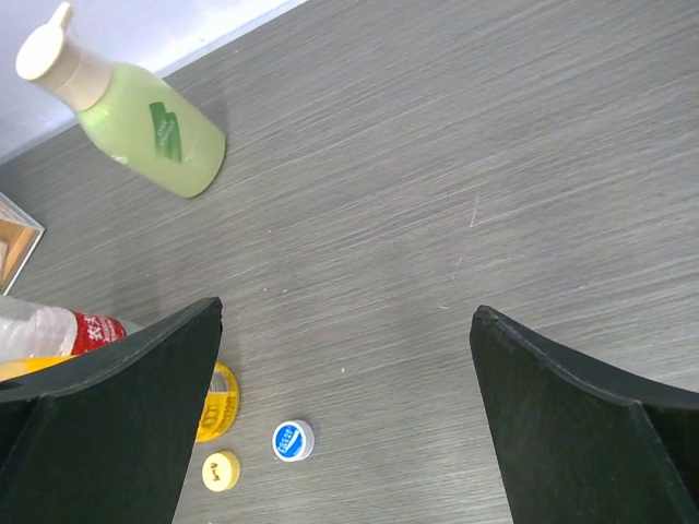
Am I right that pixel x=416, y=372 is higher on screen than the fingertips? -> no
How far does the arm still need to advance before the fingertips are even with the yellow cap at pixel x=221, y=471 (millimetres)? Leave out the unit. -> 9
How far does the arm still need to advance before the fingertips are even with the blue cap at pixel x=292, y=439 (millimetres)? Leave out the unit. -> 24
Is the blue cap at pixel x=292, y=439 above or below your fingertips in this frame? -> below
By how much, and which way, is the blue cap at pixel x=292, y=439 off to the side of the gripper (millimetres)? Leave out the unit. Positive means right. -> -43
